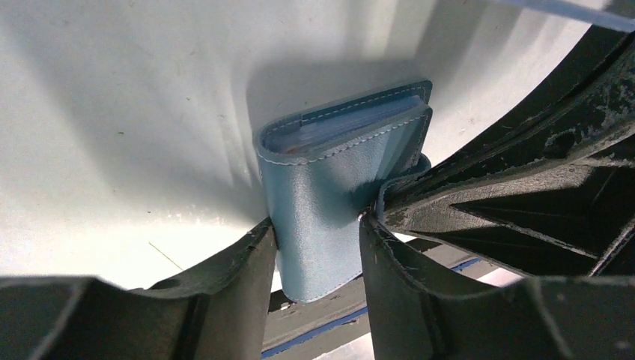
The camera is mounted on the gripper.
Question: Tell me the gap between the fingertips and the wallet. I need it in mm. Format: JSON
Answer: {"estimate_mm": 49}

